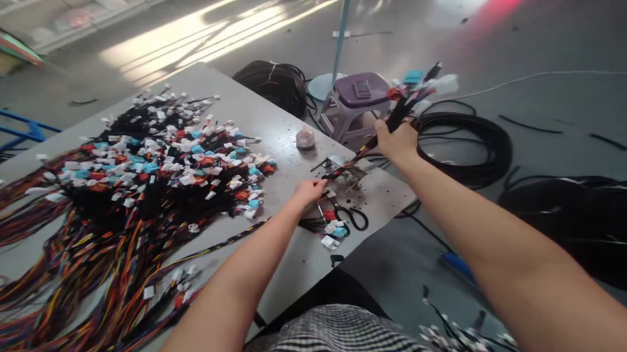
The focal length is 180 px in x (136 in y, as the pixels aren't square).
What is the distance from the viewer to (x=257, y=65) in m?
1.350

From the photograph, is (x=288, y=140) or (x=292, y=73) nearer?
(x=288, y=140)

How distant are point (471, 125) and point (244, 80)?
1.923 meters

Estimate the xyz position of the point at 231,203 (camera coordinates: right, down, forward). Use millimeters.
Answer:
(-256, 112, 542)

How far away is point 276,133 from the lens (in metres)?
0.646

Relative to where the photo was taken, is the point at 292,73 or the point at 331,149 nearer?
the point at 331,149

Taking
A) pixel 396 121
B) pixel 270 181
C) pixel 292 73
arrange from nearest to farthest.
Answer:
pixel 396 121
pixel 270 181
pixel 292 73

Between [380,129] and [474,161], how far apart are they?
1.471 meters

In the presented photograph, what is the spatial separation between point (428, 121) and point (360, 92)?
2.571 feet

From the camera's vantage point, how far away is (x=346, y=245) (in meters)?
0.527

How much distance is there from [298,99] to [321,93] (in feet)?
0.984

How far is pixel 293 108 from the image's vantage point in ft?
4.554

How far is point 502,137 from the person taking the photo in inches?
57.96

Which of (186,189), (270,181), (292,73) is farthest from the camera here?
(292,73)

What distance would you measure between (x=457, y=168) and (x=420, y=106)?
140.2 centimetres

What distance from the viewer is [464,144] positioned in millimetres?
1473

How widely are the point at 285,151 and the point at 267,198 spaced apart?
221mm

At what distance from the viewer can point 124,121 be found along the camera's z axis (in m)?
0.568

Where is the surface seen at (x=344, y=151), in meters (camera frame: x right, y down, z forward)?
(0.105, -0.114, 0.638)

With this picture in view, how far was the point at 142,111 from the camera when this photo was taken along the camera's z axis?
1.926ft

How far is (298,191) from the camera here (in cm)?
44.2

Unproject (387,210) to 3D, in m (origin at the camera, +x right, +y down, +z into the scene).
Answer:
(0.212, 0.131, 0.564)
